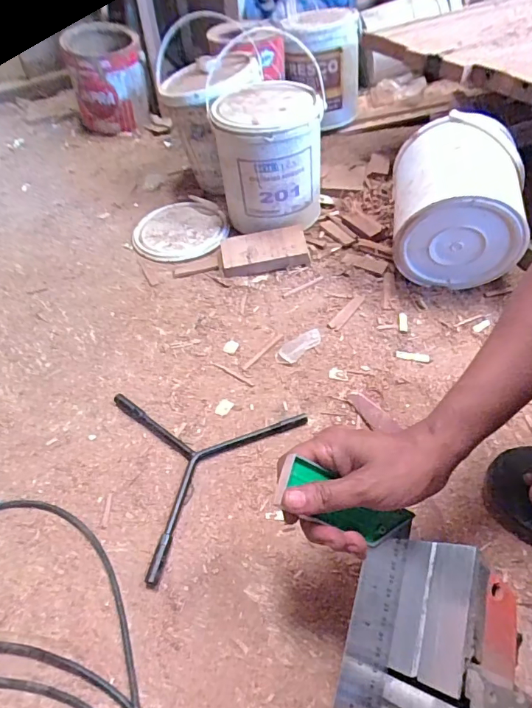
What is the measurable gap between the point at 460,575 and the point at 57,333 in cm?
64.3

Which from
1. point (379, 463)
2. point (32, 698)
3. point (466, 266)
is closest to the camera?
point (379, 463)

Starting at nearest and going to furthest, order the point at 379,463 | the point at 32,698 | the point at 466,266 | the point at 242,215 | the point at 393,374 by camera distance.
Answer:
the point at 379,463
the point at 32,698
the point at 393,374
the point at 466,266
the point at 242,215

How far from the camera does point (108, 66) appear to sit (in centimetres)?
106.9

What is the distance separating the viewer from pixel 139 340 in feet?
2.258

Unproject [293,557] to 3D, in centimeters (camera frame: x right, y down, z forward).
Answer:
(2.8, 20.9, 46.2)

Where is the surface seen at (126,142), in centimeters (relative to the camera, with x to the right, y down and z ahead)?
(-37.0, -56.1, 119.1)

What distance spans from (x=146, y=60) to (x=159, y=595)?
1230 mm

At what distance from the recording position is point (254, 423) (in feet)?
1.879

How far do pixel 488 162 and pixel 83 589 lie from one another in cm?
75.1

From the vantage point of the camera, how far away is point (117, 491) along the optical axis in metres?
0.526

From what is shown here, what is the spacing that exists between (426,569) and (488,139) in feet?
1.926

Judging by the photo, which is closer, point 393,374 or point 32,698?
point 32,698

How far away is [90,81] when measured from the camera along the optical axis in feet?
3.610

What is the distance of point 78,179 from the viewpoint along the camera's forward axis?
1075mm

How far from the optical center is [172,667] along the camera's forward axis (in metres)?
0.410

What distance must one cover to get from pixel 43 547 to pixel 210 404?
24.6 cm

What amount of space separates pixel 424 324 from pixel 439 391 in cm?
12.6

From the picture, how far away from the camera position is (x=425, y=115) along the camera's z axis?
1.162 meters

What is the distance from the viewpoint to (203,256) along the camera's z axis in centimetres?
80.7

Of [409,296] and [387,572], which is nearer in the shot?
[387,572]

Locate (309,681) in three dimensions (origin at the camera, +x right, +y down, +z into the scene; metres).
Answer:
(0.038, 0.289, 0.396)

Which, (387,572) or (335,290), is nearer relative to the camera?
(387,572)
